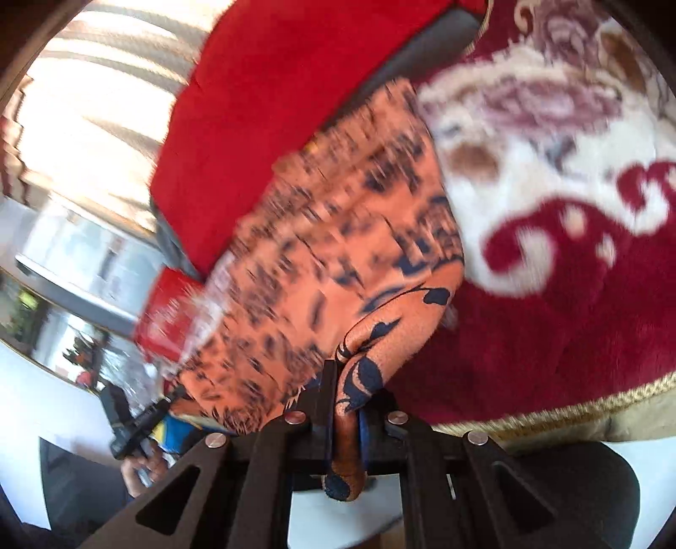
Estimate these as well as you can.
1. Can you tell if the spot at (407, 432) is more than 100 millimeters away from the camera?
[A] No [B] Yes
[A]
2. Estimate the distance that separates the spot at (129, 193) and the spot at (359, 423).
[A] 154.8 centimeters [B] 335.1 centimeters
[A]
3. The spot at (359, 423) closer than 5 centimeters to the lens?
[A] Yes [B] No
[B]
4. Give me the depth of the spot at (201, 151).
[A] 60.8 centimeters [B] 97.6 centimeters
[A]
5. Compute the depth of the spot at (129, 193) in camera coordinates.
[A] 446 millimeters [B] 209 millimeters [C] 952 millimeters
[C]
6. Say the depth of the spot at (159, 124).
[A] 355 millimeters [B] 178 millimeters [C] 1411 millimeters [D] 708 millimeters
[D]
